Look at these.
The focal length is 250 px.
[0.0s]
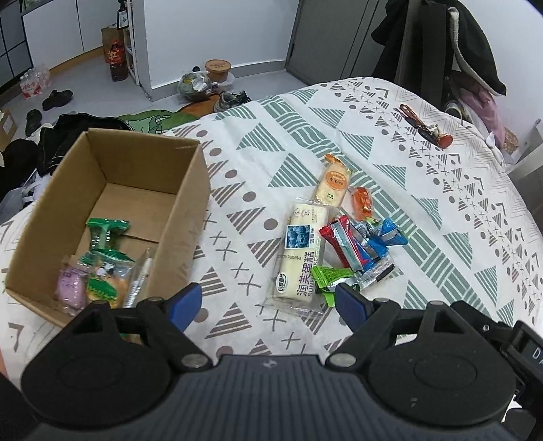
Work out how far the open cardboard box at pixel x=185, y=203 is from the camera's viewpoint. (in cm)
20.7

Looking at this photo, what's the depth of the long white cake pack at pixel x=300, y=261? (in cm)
24.6

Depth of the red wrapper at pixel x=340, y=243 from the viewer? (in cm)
24.9

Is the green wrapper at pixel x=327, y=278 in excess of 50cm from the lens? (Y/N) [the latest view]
N

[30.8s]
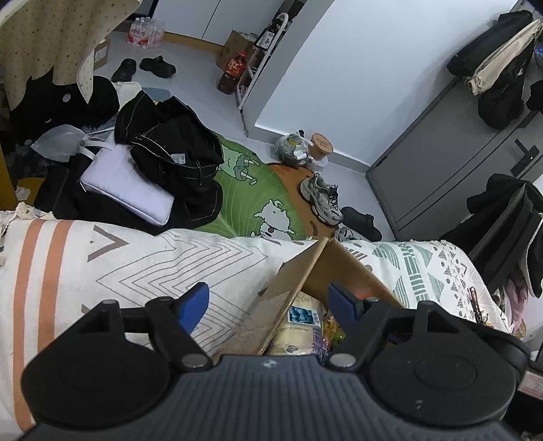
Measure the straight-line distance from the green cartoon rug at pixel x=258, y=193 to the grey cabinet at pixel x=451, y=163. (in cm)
106.1

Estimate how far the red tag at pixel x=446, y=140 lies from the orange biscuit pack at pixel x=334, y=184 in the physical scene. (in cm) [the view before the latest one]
36.2

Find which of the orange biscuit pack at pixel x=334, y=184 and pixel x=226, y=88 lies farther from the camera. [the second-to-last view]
pixel x=226, y=88

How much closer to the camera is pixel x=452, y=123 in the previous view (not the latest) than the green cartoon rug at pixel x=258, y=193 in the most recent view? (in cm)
52.9

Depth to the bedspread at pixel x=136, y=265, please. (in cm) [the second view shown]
20.4

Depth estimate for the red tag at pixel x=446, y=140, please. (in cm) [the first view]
43.7

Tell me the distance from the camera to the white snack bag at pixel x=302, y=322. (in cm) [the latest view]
21.2

